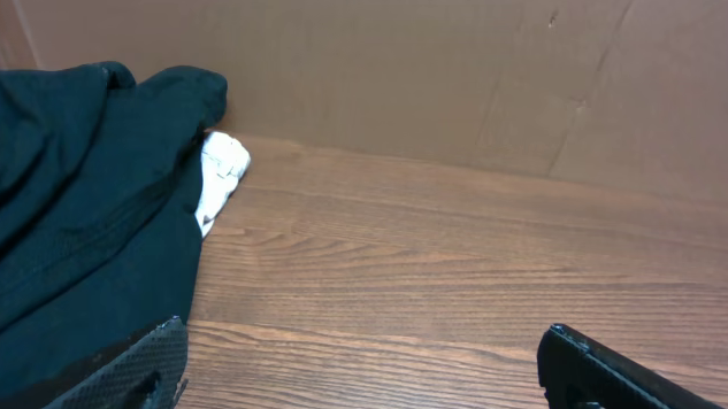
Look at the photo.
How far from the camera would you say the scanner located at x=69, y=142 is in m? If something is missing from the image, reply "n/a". n/a
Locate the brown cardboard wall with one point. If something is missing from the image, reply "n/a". x=458, y=77
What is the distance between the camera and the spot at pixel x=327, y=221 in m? approximately 0.431 meters
